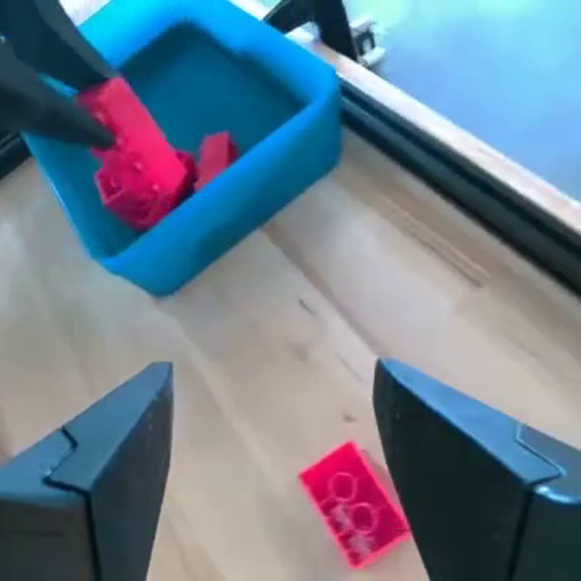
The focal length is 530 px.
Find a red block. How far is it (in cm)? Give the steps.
Position in the image: (365, 518)
Edge pixels: (326, 523), (383, 486)
Apparent span = sqrt((383 - 326)^2 + (523 - 486)^2) = 68 px
Actual span: about 3.1 cm
Depth = focal length * actual span / apparent span = 530 * 3.1 / 68 = 24.2 cm
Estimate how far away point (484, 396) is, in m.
0.26
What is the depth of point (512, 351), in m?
0.26
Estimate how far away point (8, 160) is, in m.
0.49
